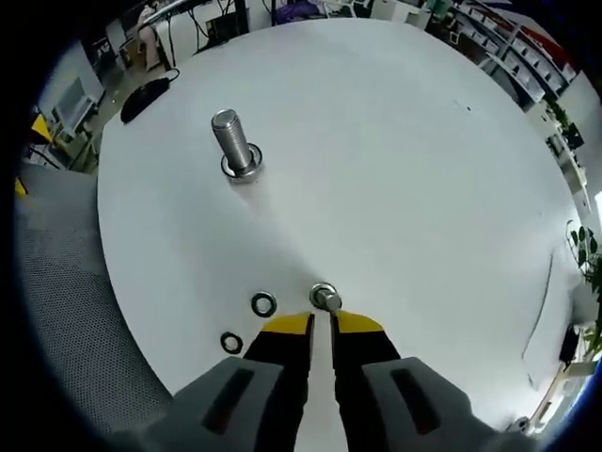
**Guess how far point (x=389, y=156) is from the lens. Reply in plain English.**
18.1 centimeters, roughly.

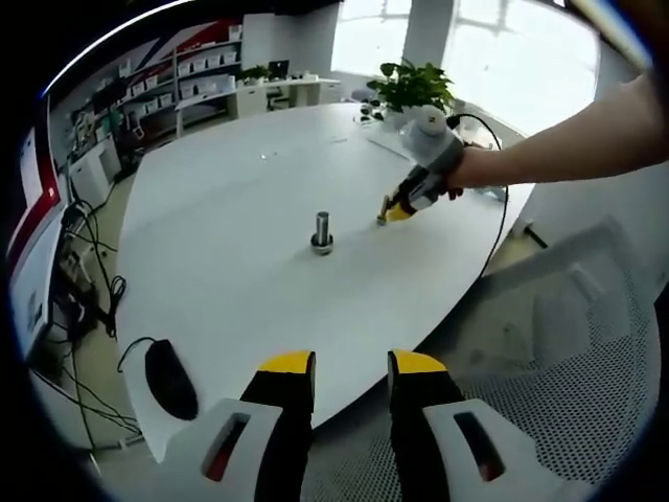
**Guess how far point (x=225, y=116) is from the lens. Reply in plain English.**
360.8 centimeters, roughly.

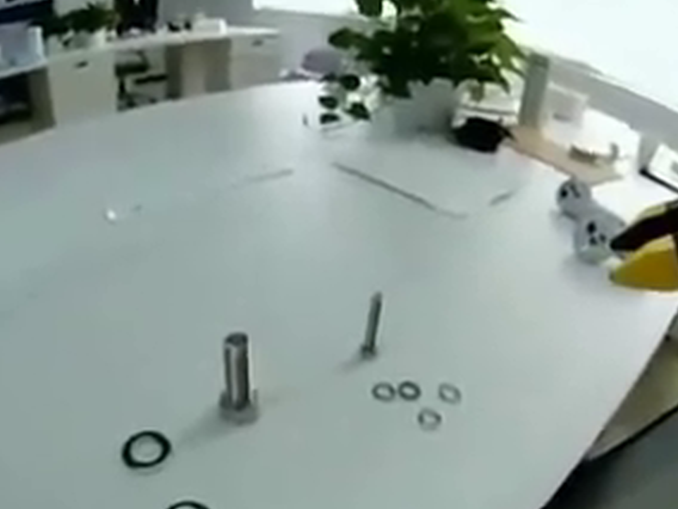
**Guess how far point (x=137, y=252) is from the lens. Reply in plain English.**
54.8 centimeters, roughly.

